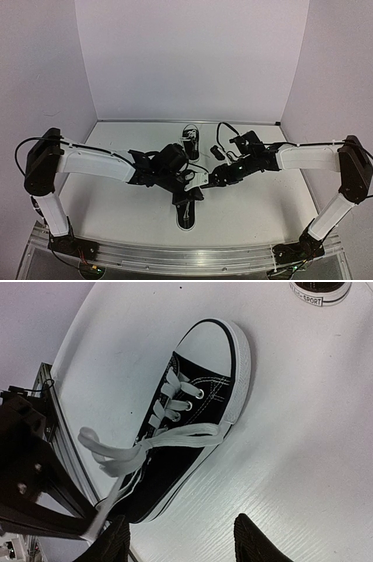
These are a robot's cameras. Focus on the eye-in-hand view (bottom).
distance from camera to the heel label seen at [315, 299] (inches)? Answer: 5.3 in
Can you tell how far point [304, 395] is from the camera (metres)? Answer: 0.154 m
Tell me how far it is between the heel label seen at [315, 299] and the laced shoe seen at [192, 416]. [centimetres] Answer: 16.5 cm
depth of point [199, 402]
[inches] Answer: 7.0 in
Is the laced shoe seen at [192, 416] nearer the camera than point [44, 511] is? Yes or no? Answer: no
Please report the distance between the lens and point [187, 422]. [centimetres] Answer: 18.4 cm
